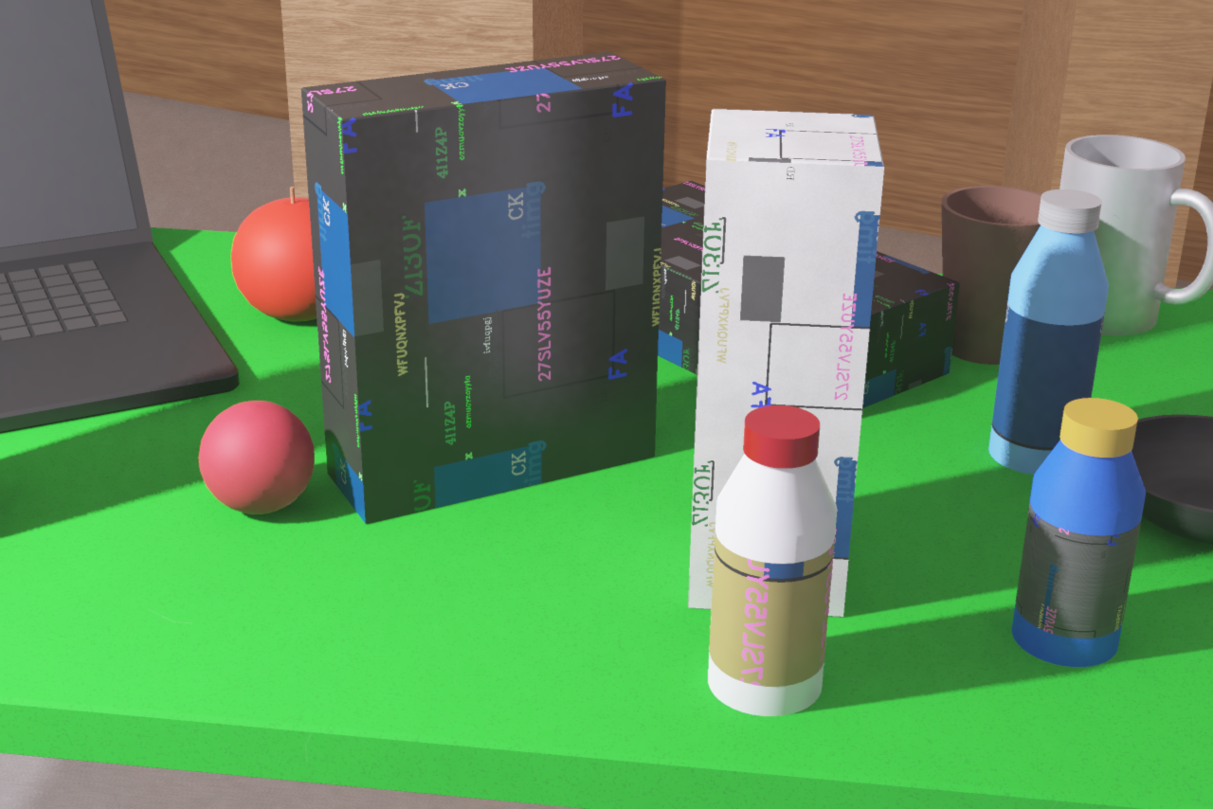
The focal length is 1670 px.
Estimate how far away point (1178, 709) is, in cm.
70.5
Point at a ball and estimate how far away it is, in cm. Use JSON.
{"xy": [257, 457], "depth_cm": 80.7}
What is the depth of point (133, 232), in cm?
114.6
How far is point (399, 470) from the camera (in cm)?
82.8
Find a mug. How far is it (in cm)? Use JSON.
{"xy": [1136, 223], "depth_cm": 102.3}
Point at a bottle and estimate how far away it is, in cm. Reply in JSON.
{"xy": [1080, 538], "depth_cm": 70.3}
